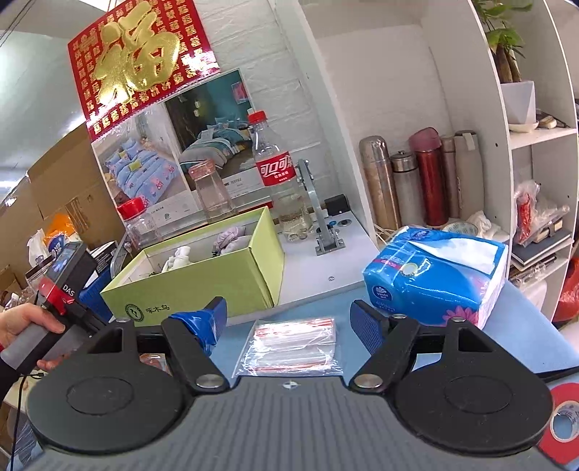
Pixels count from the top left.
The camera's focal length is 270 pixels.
the blue tissue pack at (438, 275) observed depth - 22.5 cm
nearer to lens (the spot at (148, 88) / the spot at (460, 275)) - the spot at (460, 275)
measured depth of the cola bottle at (276, 180) - 45.1 cm
the cola bottle at (276, 180) to the blue tissue pack at (438, 275) dist - 30.7 cm
farther one between the spot at (95, 85) and the spot at (432, 262) - the spot at (95, 85)
sensor-to-spot at (318, 358) distance - 25.0 cm
